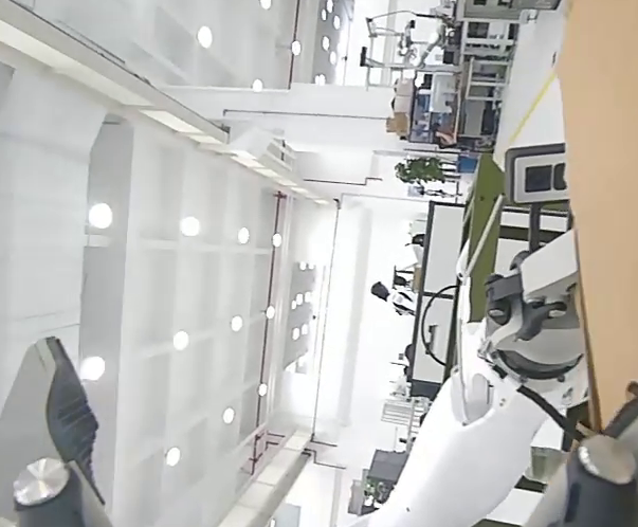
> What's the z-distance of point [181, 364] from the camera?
584.4 centimeters
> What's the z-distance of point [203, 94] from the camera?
559.9 centimeters
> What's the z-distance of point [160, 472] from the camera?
544.9 centimeters
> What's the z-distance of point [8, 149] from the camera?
417.5 centimeters
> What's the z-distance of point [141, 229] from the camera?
528.0 centimeters
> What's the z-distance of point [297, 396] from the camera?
709.8 centimeters
